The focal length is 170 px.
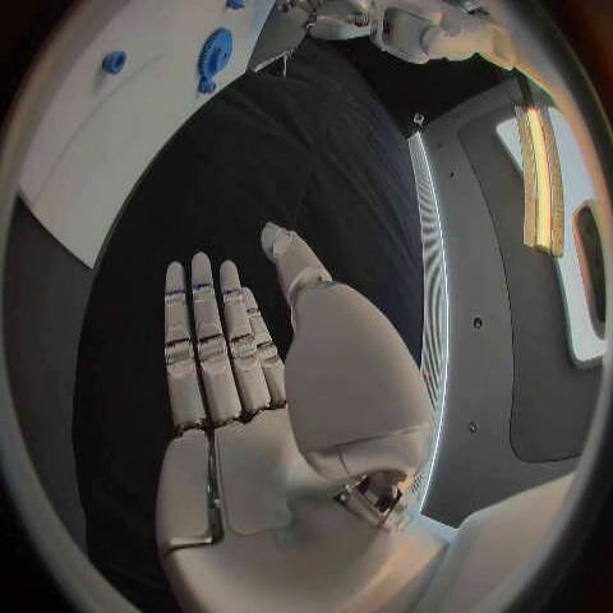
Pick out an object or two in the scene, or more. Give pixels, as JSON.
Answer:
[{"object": "gear", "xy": [207, 55]}]

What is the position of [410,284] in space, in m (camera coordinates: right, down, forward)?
(0.918, -0.149, 1.274)

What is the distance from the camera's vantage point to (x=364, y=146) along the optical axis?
1.058 meters

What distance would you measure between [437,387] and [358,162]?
5.376ft

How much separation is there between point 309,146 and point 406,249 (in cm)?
104.7

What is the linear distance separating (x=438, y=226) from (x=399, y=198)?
0.620 m

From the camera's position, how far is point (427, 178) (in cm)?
158.5

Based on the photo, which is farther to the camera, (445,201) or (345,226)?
(445,201)

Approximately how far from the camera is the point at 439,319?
4.321ft

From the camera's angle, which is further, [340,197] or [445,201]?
[445,201]

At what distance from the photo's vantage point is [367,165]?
1.038m

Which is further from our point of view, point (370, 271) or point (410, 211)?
point (410, 211)

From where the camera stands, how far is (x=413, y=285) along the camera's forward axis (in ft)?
4.286

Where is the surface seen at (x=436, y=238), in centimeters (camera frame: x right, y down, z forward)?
(143.7, -58.3, 145.3)

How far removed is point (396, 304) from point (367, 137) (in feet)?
3.672

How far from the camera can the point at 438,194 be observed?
147.7cm

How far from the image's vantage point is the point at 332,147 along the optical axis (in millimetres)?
840

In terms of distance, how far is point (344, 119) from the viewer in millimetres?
946
